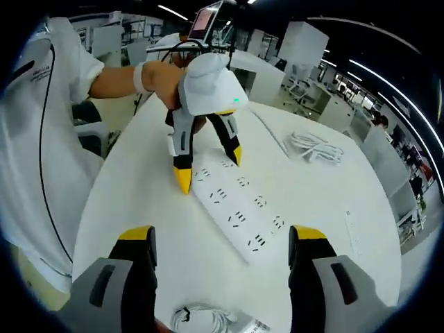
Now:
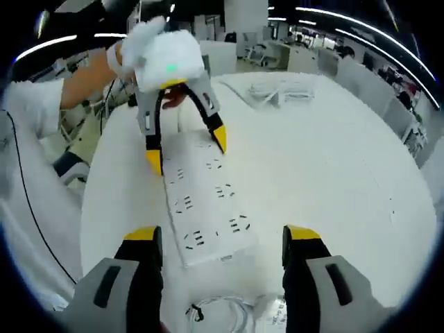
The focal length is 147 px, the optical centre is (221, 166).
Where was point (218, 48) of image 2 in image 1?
[266, 70]
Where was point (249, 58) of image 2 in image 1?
[290, 90]
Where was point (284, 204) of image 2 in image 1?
[284, 255]
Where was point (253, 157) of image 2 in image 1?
[274, 206]
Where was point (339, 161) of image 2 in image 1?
[337, 232]
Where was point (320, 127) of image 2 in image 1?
[334, 196]
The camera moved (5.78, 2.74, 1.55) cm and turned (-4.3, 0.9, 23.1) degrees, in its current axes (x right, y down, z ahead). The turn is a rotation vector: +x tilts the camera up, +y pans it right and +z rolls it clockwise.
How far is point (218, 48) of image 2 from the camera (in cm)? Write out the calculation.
Same point in image 1: (266, 70)
Lens distortion: too large to triangulate
Depth ≈ 147.5 cm
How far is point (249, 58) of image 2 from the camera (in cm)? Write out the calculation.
Same point in image 1: (290, 90)
Lens distortion: too large to triangulate
Depth ≈ 239.7 cm
